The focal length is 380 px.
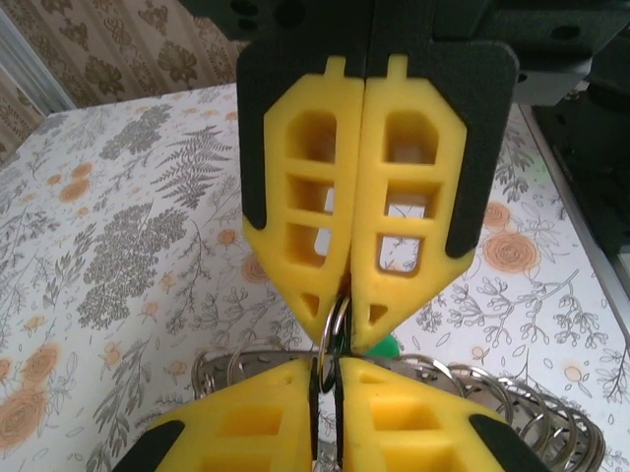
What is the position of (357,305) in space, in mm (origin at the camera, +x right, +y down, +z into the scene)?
(9, 16, 88)

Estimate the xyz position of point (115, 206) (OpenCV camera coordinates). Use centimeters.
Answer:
(-23.3, -3.4, 43.9)

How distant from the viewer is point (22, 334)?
0.343 m

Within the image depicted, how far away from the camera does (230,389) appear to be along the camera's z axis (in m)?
0.075

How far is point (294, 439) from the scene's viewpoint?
0.062 meters

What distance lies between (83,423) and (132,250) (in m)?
0.165

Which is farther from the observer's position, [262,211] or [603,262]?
[603,262]

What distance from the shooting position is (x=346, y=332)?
0.304ft

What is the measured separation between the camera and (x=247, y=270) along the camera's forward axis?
339 millimetres

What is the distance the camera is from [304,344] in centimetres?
28.2

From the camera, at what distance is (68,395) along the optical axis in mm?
294

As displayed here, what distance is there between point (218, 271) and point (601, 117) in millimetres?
337

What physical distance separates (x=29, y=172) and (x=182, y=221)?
308 millimetres

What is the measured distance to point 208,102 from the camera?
558mm

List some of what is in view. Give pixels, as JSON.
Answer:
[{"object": "thin silver metal keyring", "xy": [334, 325]}]

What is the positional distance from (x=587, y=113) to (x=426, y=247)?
0.311m

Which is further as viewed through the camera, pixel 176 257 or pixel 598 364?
pixel 176 257
